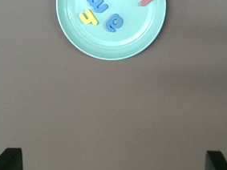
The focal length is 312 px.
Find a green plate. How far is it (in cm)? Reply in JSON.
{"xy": [75, 26], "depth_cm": 58.3}
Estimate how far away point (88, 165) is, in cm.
64.9
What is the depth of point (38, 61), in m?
0.607
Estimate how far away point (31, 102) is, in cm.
62.3
